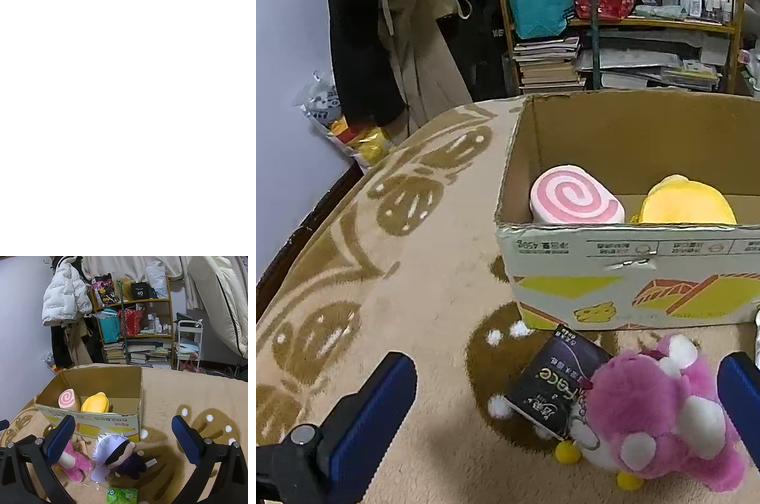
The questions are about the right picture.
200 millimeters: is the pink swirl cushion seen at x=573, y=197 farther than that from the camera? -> yes
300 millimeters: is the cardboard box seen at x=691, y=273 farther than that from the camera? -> no
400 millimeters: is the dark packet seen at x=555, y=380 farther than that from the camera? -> no
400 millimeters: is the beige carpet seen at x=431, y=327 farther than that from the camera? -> no
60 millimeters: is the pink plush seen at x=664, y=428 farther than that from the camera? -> yes
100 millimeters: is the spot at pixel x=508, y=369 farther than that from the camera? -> yes
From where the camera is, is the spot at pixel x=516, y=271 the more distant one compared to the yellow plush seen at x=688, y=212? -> no
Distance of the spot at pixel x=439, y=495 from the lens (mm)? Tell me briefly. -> Roughly 194 millimeters.
